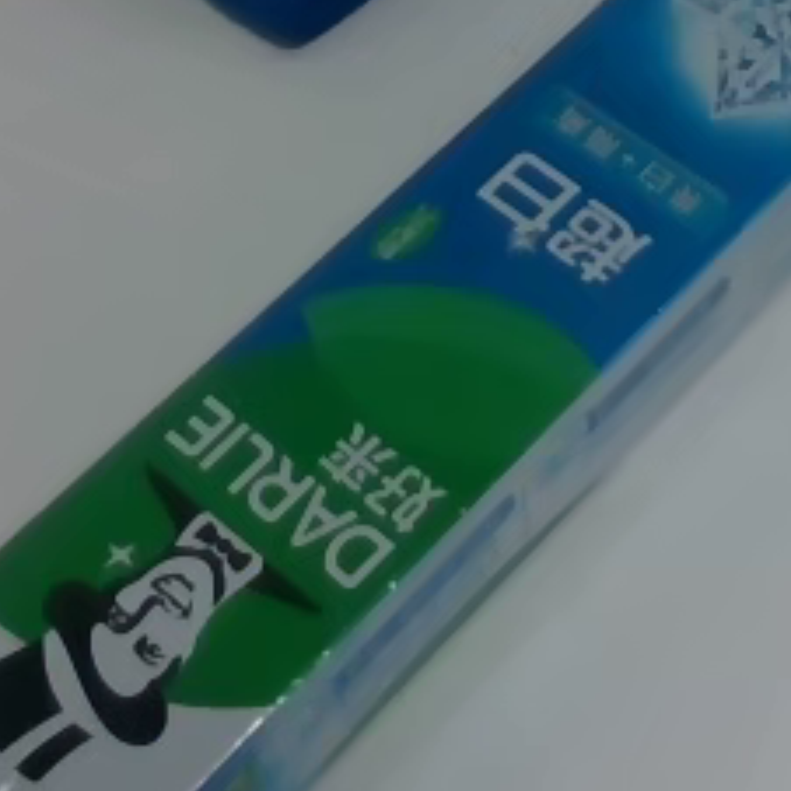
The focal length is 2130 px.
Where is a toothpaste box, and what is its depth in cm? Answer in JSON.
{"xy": [124, 698], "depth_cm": 34.0}
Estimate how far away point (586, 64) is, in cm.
41.4
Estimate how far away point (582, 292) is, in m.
0.384
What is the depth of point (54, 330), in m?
0.429
